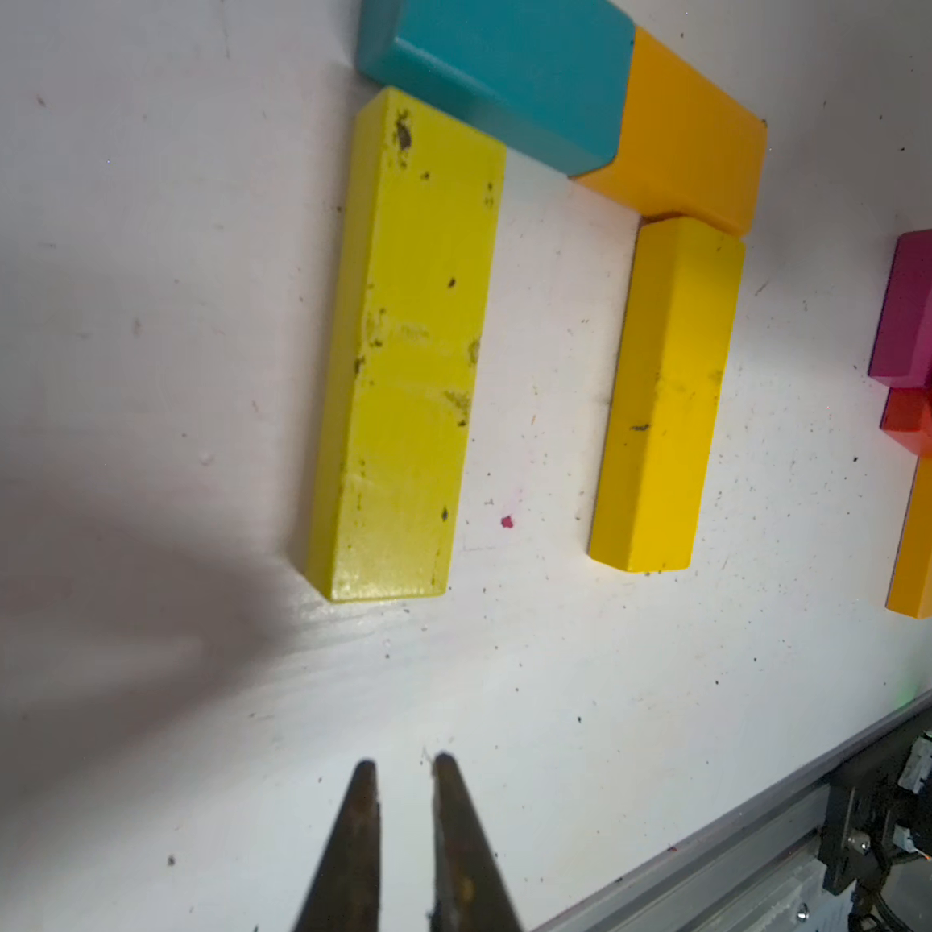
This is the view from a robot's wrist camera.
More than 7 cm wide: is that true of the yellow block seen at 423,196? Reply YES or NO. NO
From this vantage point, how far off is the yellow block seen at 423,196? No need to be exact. 10 cm
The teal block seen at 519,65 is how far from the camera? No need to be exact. 11 cm
